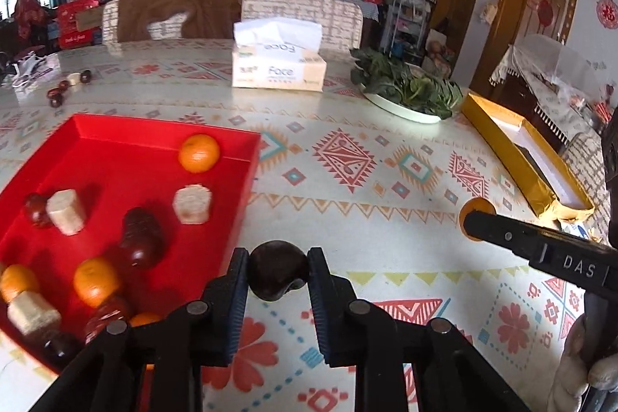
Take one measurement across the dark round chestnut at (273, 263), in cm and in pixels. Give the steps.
Physical size ≈ 2.5 cm
Edges: (263, 243), (289, 292)
Size in the image = √((289 - 263)² + (292 - 243)²) = 55 px
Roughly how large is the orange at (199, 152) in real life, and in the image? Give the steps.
Physical size ≈ 3.8 cm
Edges: (185, 170), (212, 137)
Size in the image = √((212 - 185)² + (170 - 137)²) = 43 px
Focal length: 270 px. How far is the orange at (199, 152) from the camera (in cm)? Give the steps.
Distance = focal length × physical size / size in the image = 270 × 3.8 / 43 = 23.9 cm
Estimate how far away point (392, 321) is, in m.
0.069
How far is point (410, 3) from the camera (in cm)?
281.9
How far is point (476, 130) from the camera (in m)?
0.415
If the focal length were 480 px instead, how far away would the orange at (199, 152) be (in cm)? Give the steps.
Distance = focal length × physical size / size in the image = 480 × 3.8 / 43 = 42.4 cm
